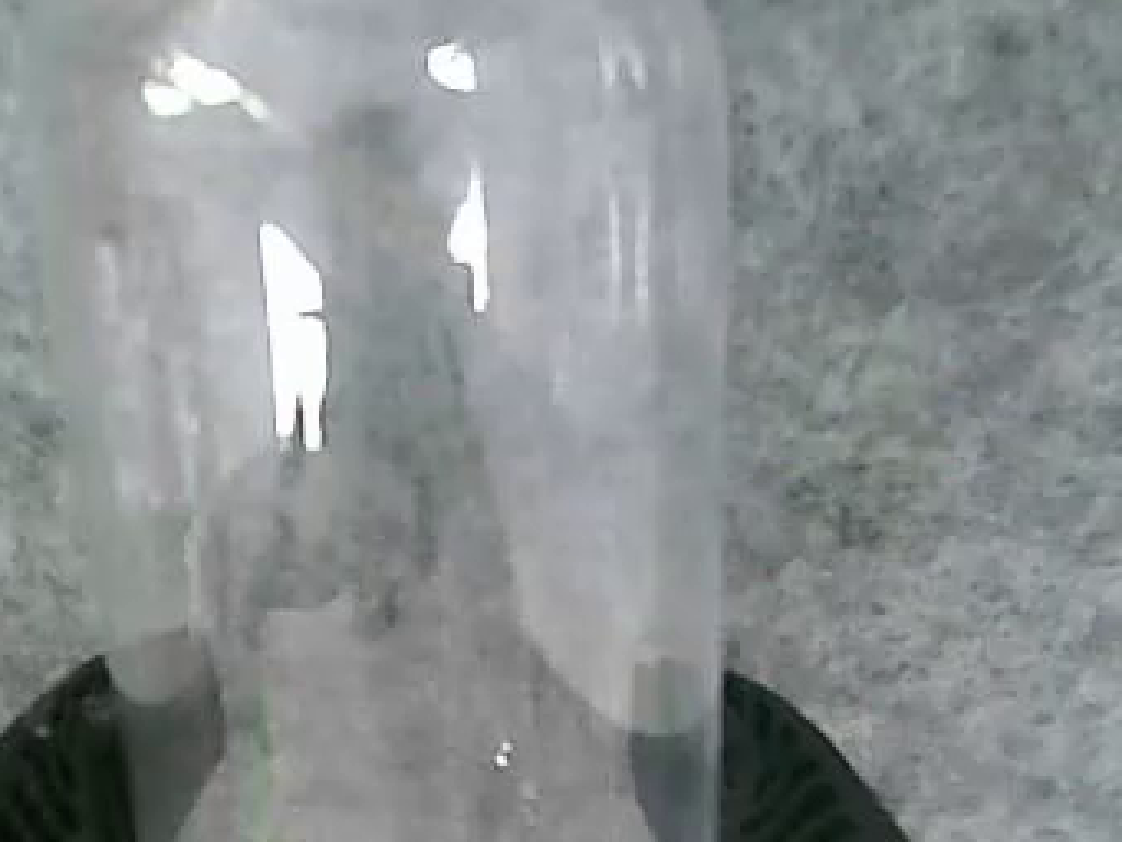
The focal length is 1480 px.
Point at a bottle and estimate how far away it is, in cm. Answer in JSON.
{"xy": [386, 126], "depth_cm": 10.2}
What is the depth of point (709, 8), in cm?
10.9
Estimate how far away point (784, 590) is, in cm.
12.7
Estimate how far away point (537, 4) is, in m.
0.100
